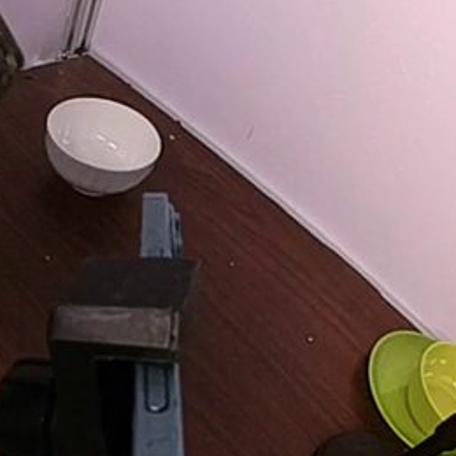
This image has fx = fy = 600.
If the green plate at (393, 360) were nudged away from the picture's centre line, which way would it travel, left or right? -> Right.
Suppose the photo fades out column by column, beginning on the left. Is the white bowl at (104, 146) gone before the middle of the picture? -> Yes.
